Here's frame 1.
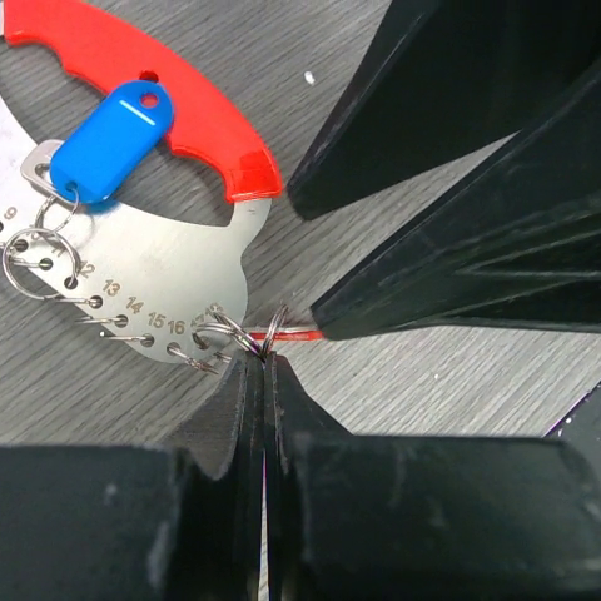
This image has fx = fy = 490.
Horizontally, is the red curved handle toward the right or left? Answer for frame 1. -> left
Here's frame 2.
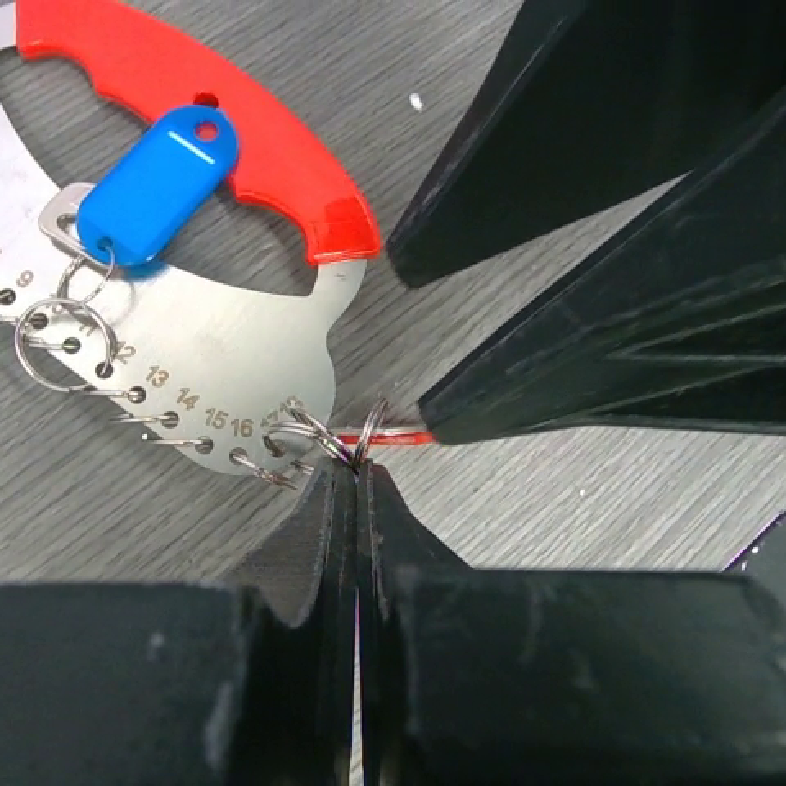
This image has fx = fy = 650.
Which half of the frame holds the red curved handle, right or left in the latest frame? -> left
